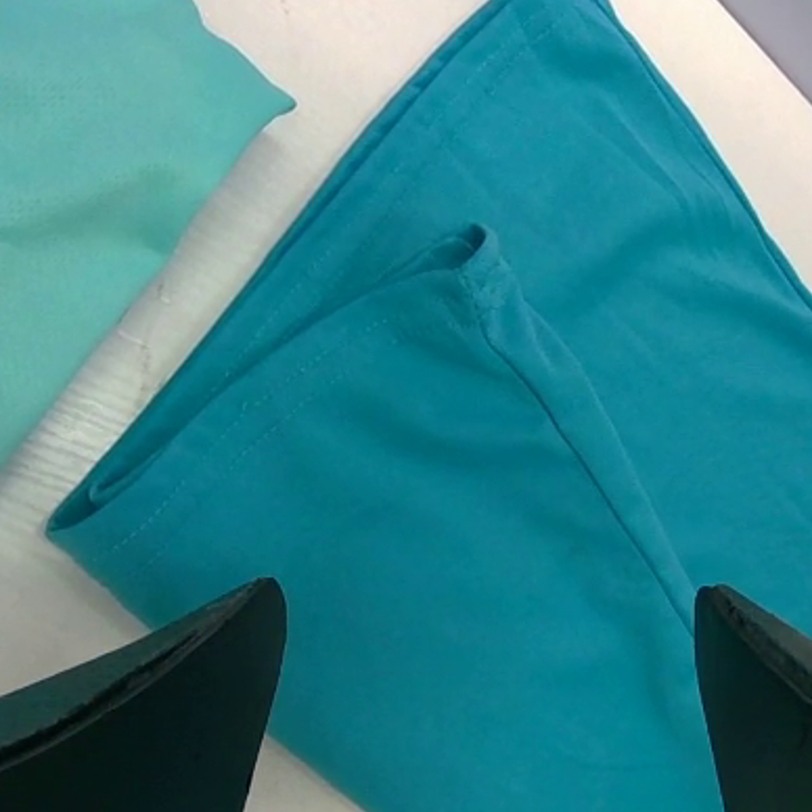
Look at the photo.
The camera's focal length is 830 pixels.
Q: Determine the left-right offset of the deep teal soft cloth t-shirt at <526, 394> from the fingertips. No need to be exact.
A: right by 6 mm
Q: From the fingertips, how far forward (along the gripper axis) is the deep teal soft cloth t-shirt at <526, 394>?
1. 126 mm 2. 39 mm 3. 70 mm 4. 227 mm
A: 1
